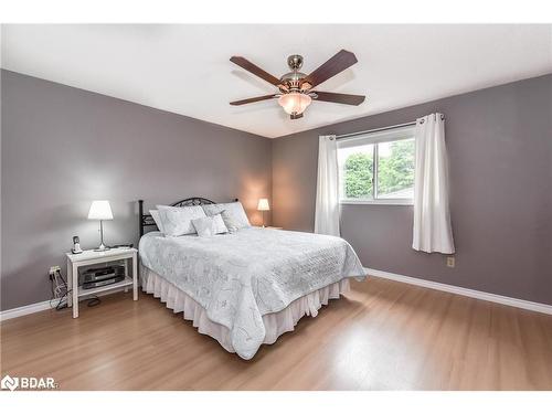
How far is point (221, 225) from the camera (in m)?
3.229
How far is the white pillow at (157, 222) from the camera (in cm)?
318.2
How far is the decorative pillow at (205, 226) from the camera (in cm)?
309.2
